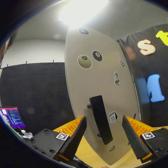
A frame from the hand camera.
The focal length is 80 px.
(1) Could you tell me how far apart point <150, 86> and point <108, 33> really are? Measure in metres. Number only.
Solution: 1.491
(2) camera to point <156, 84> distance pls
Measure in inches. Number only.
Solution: 18.1
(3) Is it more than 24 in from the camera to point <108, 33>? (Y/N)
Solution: Y
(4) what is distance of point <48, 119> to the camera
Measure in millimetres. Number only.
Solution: 887
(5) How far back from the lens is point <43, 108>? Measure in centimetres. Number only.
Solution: 91.1
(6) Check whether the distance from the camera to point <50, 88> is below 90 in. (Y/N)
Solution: Y
